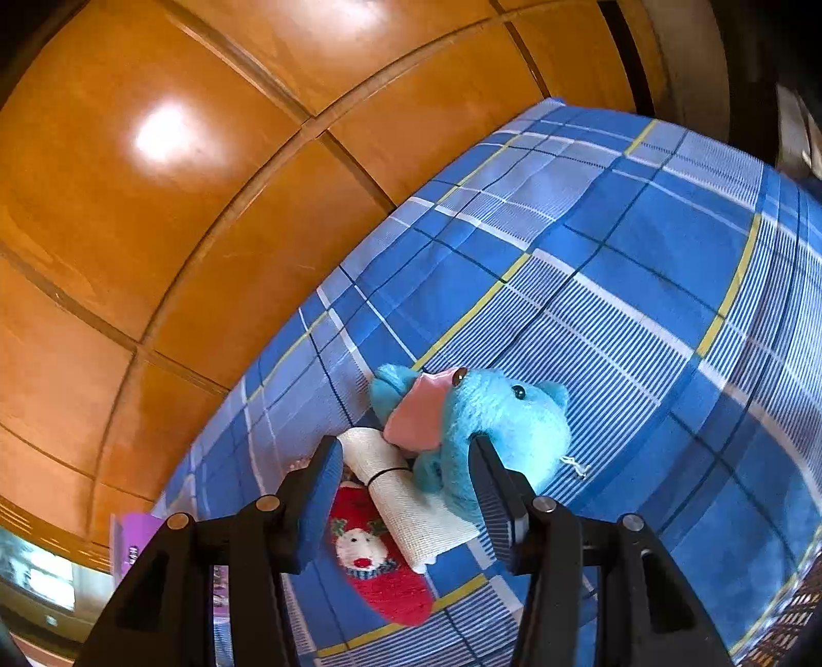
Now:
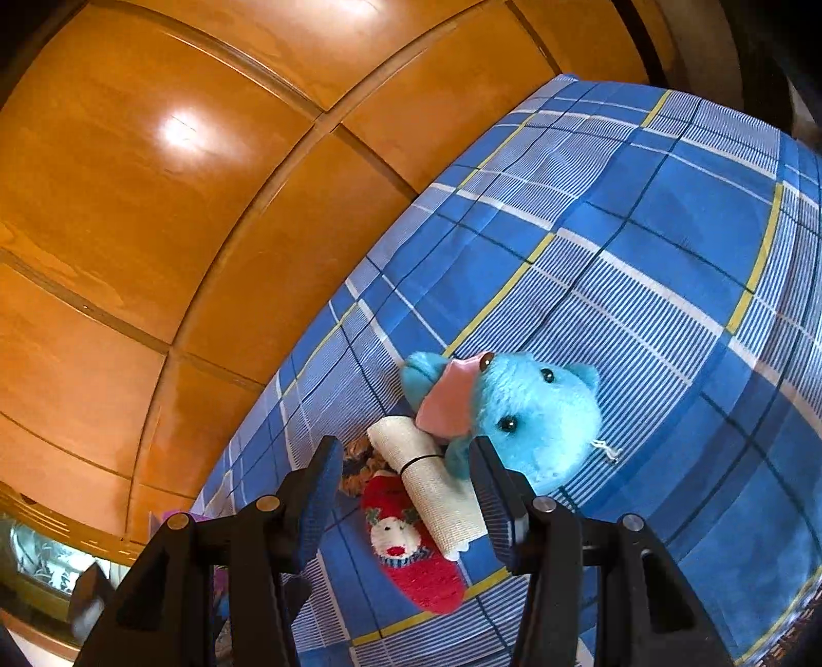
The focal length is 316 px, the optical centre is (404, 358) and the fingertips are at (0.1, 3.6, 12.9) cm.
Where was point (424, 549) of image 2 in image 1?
[390, 561]
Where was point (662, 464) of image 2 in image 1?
[631, 480]
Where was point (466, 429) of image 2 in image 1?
[436, 443]
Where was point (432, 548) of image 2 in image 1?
[399, 560]
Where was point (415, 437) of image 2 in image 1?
[383, 450]
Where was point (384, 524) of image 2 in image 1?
[350, 535]
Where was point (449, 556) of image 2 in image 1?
[416, 569]
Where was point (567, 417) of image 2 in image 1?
[538, 433]
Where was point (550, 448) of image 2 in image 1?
[520, 463]
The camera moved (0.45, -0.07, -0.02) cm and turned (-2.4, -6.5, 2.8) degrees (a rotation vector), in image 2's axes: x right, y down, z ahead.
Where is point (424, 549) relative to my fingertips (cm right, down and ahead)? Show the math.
Match in image 1: (390, 561)
Lens distortion: too large to triangulate
Estimated depth: about 17.7 cm
Right of the camera: about 1.3 cm
Down from the camera: about 12.4 cm
Offset = (right, down, depth) - fingertips = (1.3, 12.4, 17.7) - (0.1, 3.6, 12.9) = (1.2, 8.8, 4.8) cm
Between the fingers? no
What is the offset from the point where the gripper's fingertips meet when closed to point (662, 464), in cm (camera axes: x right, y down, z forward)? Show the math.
Match in image 1: (631, 480)
Lens distortion: too large to triangulate
Estimated depth: about 11.9 cm
Right of the camera: about 13.8 cm
Down from the camera: about 5.7 cm
Offset = (right, down, depth) - fingertips = (13.8, 5.7, 11.9) - (0.1, 3.6, 12.9) = (13.7, 2.1, -1.0) cm
Between the fingers? no
